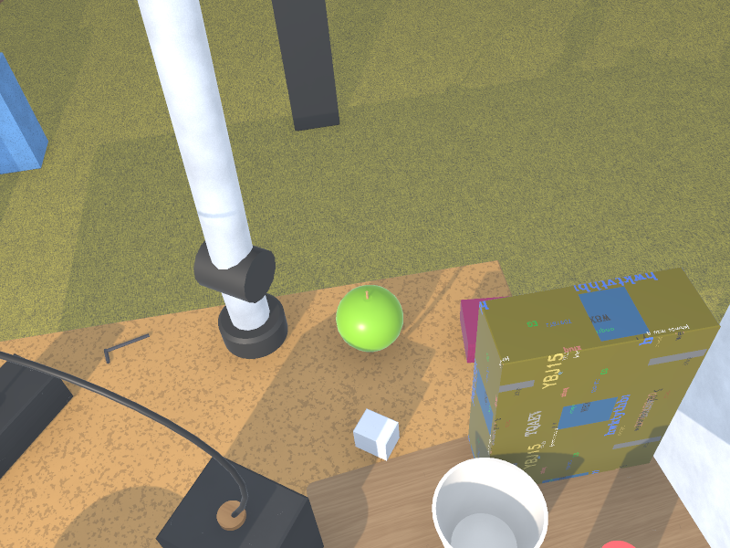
[request] What's the camera's distance to the block @ [376, 434]? [millimeters]
[reply] 620
[request] Who's farther from the camera here, the hex key @ [121, 345] or the box @ [586, 373]?
[reply] hex key
[request] Estimate the distance between the camera and the point at [220, 492]. [millimeters]
[reply] 515
[request] Check whether the distance from the camera to the point at [640, 61] is below 1000 mm. Answer yes or no.
[reply] No.
[request] What's the camera's distance to the point at [651, 366]? [millimeters]
[reply] 487
